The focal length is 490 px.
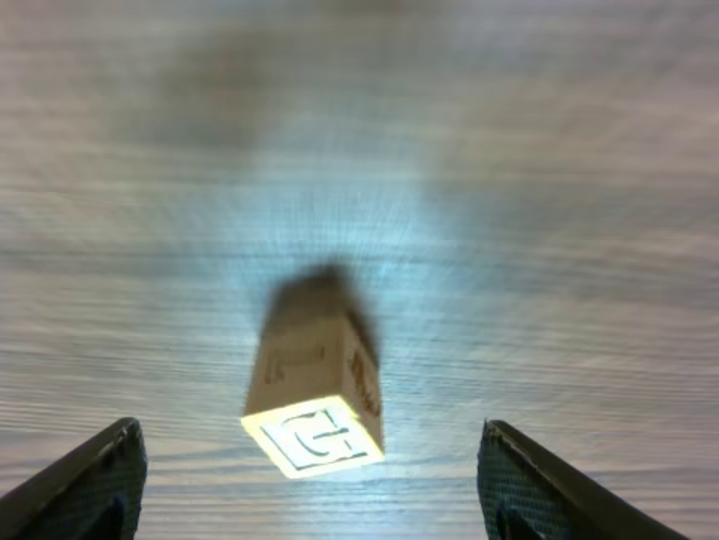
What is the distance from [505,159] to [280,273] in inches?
2.53

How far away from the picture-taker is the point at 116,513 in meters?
0.079

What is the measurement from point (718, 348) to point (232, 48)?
0.512ft

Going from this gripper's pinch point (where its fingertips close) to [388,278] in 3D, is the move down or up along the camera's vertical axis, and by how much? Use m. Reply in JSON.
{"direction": "up", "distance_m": 0.032}

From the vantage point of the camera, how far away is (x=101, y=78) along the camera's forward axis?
0.102 meters

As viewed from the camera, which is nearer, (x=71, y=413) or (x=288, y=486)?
(x=71, y=413)

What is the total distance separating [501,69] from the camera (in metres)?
0.104

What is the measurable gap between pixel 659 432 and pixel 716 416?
0.017 m

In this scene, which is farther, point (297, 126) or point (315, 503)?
point (315, 503)

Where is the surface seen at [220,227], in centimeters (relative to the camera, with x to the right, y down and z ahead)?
(-3.7, -1.1, 12.5)

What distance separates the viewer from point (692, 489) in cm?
19.4

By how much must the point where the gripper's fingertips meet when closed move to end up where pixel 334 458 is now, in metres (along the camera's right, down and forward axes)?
(0.003, 0.017, 0.038)

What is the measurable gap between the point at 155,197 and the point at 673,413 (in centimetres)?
17.4

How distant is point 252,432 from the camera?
0.126m

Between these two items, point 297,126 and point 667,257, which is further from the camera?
point 667,257

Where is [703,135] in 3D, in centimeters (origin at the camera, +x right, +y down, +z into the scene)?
(7.4, -2.9, 11.3)

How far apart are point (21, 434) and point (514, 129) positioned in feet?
0.680

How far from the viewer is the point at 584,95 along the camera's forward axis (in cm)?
10.7

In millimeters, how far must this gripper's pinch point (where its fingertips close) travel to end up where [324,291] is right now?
52

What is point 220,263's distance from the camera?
13.2 cm

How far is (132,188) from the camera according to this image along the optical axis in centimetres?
11.8

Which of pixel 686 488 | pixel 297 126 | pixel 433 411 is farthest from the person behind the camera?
pixel 686 488

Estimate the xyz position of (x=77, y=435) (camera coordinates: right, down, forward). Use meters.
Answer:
(-0.111, 0.065, 0.180)

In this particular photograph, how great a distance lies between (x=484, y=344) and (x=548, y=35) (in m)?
0.085

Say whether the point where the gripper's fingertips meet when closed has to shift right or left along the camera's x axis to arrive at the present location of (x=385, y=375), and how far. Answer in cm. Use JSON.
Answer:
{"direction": "right", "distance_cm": 1.8}

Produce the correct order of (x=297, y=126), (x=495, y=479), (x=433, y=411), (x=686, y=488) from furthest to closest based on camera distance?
(x=686, y=488) > (x=433, y=411) > (x=297, y=126) > (x=495, y=479)

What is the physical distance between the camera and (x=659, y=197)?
122 millimetres
